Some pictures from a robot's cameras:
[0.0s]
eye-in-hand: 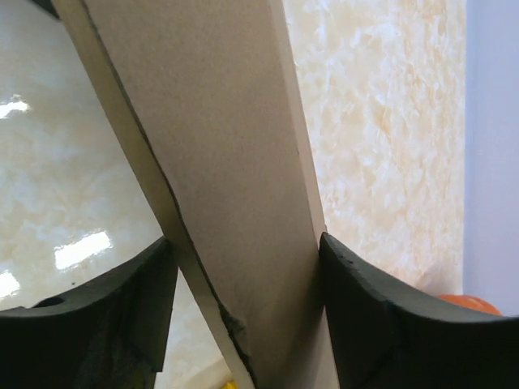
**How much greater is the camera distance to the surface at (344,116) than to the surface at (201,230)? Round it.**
About 11 inches.

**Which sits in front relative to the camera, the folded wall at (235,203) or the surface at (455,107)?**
The folded wall at (235,203).

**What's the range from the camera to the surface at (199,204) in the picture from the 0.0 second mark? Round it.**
About 4 inches.

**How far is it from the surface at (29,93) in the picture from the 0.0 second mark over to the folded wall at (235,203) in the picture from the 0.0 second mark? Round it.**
About 7 inches.

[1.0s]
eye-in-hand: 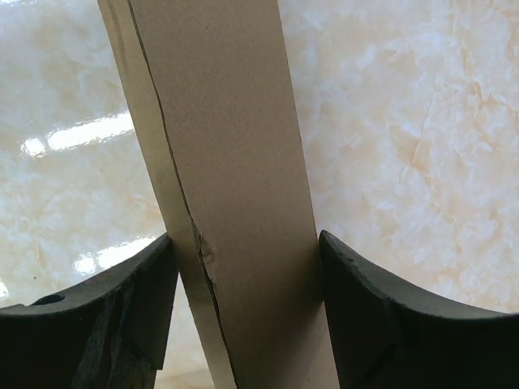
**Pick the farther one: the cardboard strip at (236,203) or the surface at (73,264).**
The surface at (73,264).

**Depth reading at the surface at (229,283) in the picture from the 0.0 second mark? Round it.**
About 4 inches.

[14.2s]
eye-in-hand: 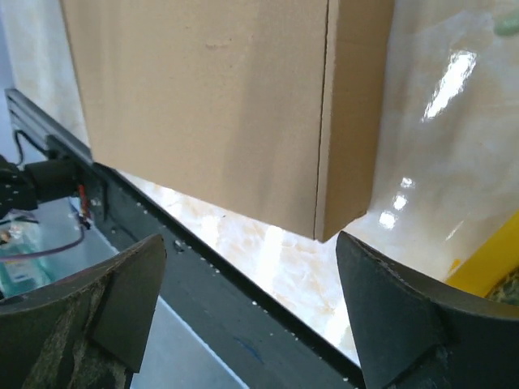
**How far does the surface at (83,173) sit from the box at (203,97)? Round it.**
About 15 inches.

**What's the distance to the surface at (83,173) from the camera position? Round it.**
About 19 inches.

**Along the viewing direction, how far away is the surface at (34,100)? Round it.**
About 22 inches.

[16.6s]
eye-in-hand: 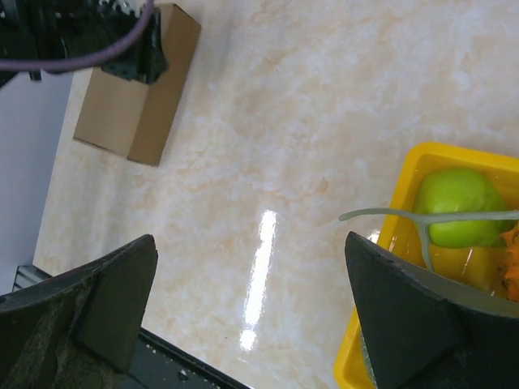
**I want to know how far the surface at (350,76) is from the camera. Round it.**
About 16 inches.

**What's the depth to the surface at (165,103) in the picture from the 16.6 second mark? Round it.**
About 21 inches.

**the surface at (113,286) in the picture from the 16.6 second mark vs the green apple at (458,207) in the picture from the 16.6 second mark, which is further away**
The green apple at (458,207) in the picture from the 16.6 second mark.

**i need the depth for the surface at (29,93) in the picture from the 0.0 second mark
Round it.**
About 8 inches.

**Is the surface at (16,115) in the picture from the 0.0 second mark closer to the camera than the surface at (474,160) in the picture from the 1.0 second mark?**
Yes.

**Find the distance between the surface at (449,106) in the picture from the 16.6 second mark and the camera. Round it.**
About 13 inches.

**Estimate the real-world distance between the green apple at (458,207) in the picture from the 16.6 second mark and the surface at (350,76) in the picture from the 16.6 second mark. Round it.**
About 9 inches.

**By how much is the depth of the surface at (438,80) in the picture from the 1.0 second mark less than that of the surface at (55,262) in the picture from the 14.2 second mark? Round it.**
18 inches.

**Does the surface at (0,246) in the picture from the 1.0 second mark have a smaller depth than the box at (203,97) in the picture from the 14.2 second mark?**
No.

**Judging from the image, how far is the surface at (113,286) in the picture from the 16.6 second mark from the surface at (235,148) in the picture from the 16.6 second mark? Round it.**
About 15 inches.

